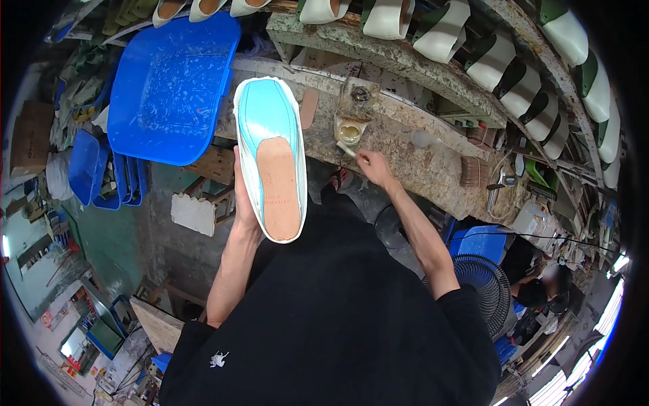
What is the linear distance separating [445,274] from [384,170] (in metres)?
0.321

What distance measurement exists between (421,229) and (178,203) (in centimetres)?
120.9

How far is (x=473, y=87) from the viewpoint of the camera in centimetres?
35.1

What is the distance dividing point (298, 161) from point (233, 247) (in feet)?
0.574

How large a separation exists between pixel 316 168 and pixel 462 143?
36.99 inches

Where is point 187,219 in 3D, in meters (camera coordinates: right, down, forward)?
(-0.763, 0.085, 1.055)

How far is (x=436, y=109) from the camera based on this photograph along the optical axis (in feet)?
2.030

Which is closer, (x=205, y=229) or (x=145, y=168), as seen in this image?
(x=205, y=229)

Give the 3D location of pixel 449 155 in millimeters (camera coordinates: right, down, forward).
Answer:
(518, -193, 679)

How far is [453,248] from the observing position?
107.9 cm

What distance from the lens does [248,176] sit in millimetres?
269

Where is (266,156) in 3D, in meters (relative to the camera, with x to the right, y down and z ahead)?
(-0.066, -0.062, 0.263)

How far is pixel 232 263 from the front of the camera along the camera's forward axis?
328mm

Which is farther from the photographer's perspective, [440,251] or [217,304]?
[440,251]

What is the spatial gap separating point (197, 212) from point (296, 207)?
3.243 ft

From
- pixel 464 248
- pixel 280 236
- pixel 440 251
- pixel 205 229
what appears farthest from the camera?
pixel 464 248

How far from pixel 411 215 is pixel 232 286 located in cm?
42.1

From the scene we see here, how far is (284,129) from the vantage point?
0.265m

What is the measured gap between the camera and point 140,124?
616mm

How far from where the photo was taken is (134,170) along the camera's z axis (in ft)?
3.986

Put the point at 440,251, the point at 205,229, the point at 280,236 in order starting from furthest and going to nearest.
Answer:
the point at 205,229 → the point at 440,251 → the point at 280,236

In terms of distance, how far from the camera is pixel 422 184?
0.720m

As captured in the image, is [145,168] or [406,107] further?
[145,168]
